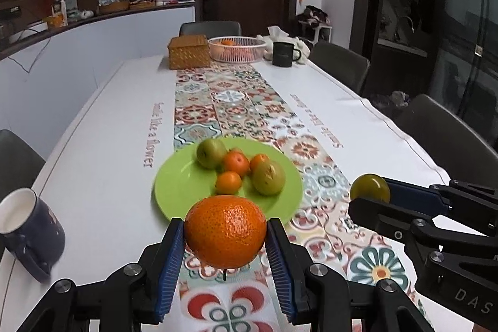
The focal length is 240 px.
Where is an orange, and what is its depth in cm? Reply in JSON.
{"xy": [224, 228], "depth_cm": 10.3}
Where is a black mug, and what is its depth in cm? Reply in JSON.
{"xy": [283, 50], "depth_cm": 85.5}
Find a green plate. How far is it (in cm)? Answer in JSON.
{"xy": [183, 182], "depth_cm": 36.7}
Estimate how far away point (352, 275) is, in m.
0.245
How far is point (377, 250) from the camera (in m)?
0.268
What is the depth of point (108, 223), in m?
0.313
